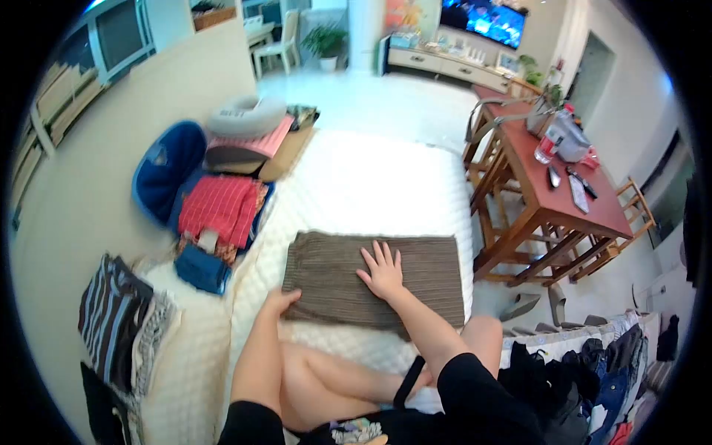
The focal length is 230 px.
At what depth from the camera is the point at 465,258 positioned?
2.021 feet

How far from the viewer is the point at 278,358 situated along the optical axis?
0.379m

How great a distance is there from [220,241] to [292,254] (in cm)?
20.3

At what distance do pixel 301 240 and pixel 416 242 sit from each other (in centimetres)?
31.8

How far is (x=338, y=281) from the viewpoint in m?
0.570

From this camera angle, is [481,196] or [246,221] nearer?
[246,221]

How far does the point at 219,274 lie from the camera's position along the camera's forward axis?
527mm

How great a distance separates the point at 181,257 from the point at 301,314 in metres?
0.373

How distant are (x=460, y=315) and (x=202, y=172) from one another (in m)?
0.908

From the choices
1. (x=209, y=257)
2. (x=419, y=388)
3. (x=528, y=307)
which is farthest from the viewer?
(x=528, y=307)

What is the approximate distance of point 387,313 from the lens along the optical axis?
54.7 cm

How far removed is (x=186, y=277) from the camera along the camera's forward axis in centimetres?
48.0

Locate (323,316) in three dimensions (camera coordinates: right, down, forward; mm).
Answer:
(-77, 216, 533)

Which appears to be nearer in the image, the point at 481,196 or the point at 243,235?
the point at 243,235

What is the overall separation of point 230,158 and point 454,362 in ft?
3.315

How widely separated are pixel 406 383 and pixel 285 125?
2.928 feet

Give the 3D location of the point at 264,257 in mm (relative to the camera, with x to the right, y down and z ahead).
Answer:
(-254, 78, 600)

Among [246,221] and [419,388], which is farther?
[246,221]

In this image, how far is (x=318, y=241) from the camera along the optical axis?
60.4cm

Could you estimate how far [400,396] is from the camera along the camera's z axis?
452 millimetres

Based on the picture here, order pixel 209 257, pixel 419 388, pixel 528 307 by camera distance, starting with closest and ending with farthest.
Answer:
pixel 419 388
pixel 209 257
pixel 528 307

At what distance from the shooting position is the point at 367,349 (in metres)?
0.530

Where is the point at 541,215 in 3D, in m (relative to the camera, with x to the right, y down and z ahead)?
(0.549, -0.042, 0.502)
